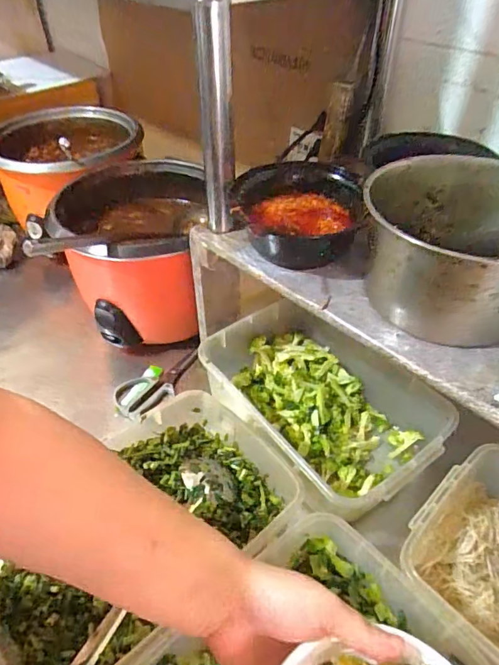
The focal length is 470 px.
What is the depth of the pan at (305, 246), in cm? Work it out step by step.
Opposite edges: (233, 200), (363, 200)
Real size ≈ 16.1 cm
Size in the image = 363 - 233 = 130 px
Distance = focal length × real size / size in the image = 470 × 16.1 / 130 = 58.2 cm
